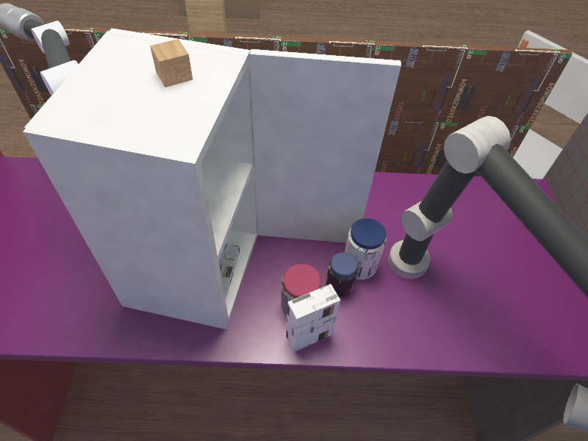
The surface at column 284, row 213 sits 109.8 centimeters from the camera.
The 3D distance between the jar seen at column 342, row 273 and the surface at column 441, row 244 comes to 33.1 centimeters.
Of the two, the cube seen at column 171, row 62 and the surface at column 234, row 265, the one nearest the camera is the cube seen at column 171, row 62.
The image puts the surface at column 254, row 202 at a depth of 106.1 centimeters.
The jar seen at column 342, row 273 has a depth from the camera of 100.5 centimeters.
